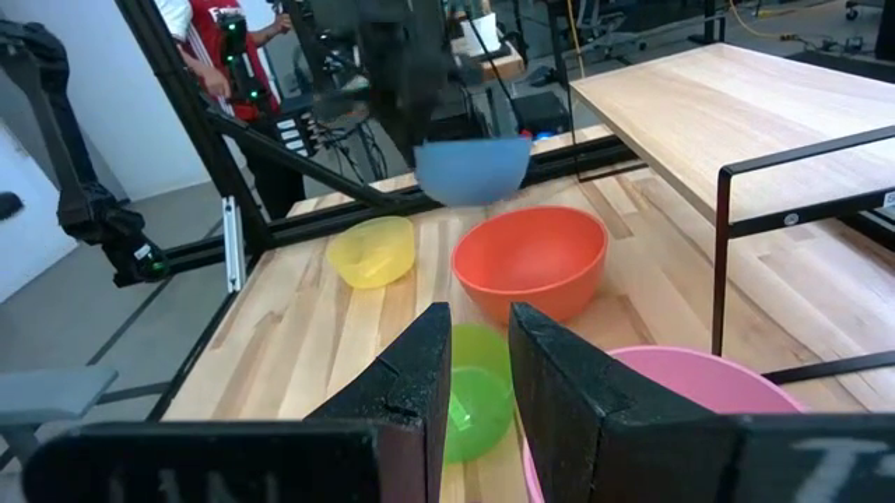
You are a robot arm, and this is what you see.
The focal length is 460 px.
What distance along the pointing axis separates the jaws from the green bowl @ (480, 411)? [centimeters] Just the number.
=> 20.9
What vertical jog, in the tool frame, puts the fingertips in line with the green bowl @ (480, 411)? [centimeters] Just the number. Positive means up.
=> -20.1
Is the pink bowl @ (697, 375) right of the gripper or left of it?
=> right
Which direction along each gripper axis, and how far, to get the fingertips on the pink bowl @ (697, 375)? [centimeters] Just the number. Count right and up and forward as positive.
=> 14.6, -11.5, 14.0
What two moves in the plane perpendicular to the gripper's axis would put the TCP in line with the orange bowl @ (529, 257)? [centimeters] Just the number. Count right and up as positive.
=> 8.3, -12.8
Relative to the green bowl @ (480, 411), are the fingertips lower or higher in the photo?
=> Higher.
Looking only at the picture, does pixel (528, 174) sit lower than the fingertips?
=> No.
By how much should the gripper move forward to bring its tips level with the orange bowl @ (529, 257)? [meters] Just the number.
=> 0.371
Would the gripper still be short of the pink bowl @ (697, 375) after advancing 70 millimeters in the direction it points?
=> Yes.
